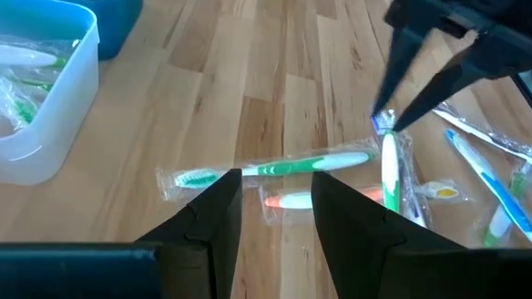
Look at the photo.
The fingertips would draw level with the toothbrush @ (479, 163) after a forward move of 185 millimeters.
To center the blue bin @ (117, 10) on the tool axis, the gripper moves 128 millimeters to the left and 72 millimeters up.
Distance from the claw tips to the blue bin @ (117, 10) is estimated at 232 millimeters.
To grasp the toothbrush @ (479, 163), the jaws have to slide right.
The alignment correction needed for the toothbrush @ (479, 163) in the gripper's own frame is 230 millimeters to the right and 76 millimeters down.
